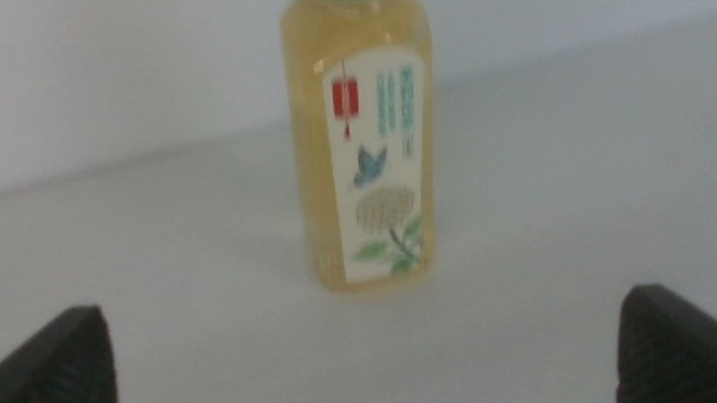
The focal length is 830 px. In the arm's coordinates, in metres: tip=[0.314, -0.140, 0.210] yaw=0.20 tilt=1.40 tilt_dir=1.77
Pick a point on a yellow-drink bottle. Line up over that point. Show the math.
Yellow-drink bottle: at (363, 74)
Spot straight below the gripper: below the picture
Error right in the picture ≈ 0.003 m
Error up in the picture ≈ 0.214 m
Picture right, in the arm's axes = (cos(yaw), sin(yaw)) = (cos(0.20), sin(0.20)) = (0.980, 0.199)
Picture up, in the arm's axes = (-sin(yaw), cos(yaw)) = (-0.199, 0.980)
Move = error right × picture right + error up × picture up = 0.003 × (0.980, 0.199) + 0.214 × (-0.199, 0.980) = (-0.040, 0.210) m
New position = tip + move = (0.314, -0.140) + (-0.040, 0.210) = (0.274, 0.070) m
Distance to move = √((-0.040)² + 0.210²) = 0.214 m
Lined up to begin with (within 0.02 m)? 0.214 ≥ 0.02, so no
